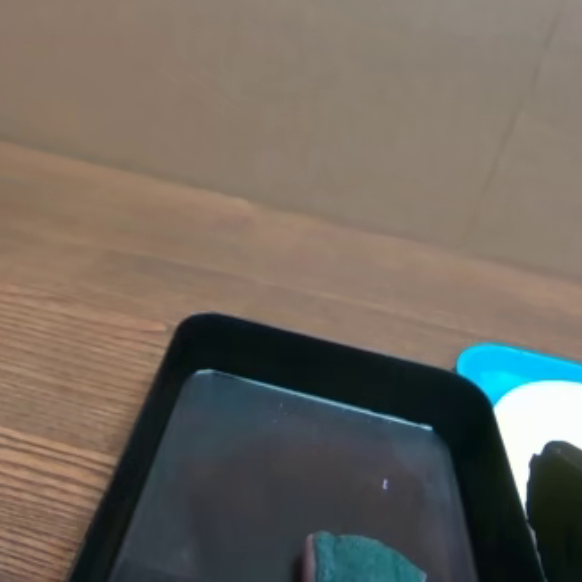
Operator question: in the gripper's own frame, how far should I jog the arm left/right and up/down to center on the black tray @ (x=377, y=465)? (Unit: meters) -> 0.073 m to the right, 0.177 m down
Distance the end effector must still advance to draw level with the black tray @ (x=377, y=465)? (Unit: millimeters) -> 175 mm
